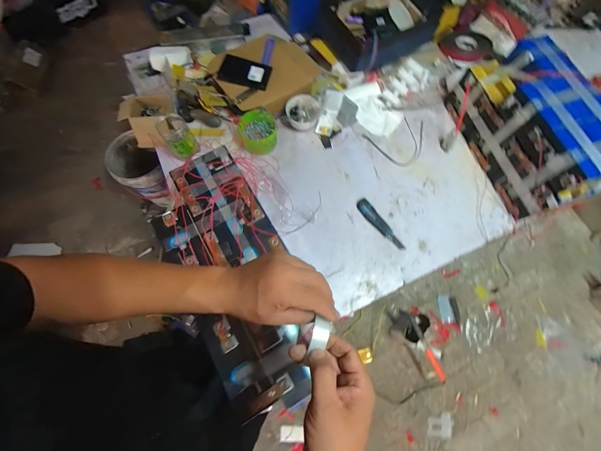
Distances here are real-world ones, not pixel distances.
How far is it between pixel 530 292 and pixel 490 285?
0.745ft

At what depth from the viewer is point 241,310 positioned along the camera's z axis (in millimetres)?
322

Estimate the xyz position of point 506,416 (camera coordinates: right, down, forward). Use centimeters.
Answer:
(96.0, 88.8, 121.5)

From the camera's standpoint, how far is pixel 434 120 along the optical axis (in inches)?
36.02

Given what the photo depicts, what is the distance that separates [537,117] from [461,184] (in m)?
0.24

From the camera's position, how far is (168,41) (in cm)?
102.4

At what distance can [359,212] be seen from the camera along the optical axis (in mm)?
817

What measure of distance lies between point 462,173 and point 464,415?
1167 mm

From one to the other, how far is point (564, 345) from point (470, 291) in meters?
0.58

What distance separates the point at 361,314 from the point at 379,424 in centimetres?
48.5

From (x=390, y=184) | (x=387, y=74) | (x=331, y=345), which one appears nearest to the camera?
(x=331, y=345)

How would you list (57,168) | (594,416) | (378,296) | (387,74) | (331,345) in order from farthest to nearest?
(57,168) → (594,416) → (387,74) → (378,296) → (331,345)

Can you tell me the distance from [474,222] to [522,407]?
106.4 centimetres

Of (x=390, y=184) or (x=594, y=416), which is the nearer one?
(x=390, y=184)

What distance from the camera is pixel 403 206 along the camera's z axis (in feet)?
2.68

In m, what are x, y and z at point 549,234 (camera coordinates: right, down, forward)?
(1.450, 0.055, 1.518)

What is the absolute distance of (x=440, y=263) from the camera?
76.3 centimetres

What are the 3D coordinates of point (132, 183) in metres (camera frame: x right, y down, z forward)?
(-0.834, -0.209, 1.297)

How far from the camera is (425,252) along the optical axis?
770 millimetres

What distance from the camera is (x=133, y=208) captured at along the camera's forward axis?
63.58 inches

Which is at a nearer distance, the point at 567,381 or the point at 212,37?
the point at 212,37

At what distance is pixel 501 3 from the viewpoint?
1011mm

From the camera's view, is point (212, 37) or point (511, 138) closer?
point (511, 138)
